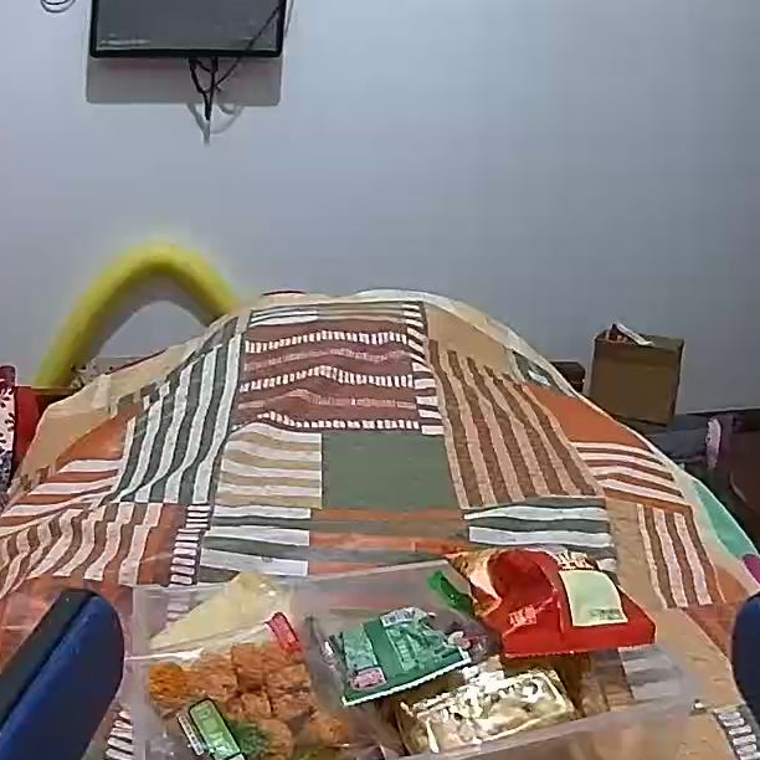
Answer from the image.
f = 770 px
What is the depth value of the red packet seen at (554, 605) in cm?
33.9 cm.
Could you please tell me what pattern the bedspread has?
It has a patchwork-style pattern of striped and plain blocks.
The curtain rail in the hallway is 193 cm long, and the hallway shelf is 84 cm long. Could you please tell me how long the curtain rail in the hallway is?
193 cm
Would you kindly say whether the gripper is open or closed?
The gripper is open.
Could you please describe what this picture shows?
A clear plastic container of packaged snacks sits on a patchwork-style bedspread, with blue gripper fingers at the edges and a pale wall with a mounted screen behind.
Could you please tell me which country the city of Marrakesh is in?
Marrakesh is in Morocco.
